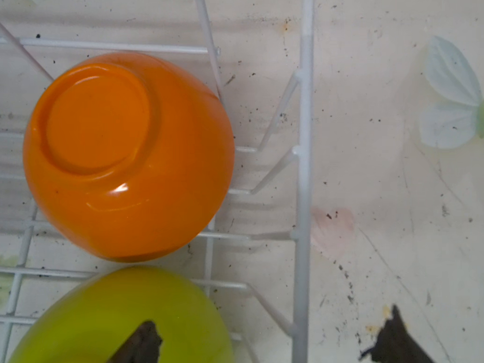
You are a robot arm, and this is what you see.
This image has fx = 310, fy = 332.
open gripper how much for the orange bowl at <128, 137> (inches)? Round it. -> Looks like 4 inches.
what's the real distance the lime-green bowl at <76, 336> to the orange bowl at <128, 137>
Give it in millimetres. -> Roughly 80 millimetres.
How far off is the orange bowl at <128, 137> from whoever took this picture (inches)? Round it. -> The camera is 6 inches from the orange bowl at <128, 137>.
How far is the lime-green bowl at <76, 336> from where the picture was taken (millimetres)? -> The camera is 128 millimetres from the lime-green bowl at <76, 336>.
